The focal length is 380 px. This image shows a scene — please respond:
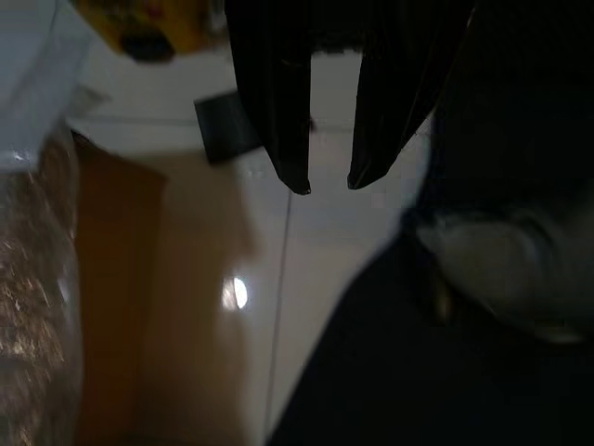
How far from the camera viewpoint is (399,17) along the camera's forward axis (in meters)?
0.066

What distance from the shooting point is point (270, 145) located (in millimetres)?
89

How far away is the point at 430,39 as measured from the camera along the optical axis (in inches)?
2.65

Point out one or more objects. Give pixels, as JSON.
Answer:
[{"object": "brown box", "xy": [139, 308]}]

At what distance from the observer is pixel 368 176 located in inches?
4.04
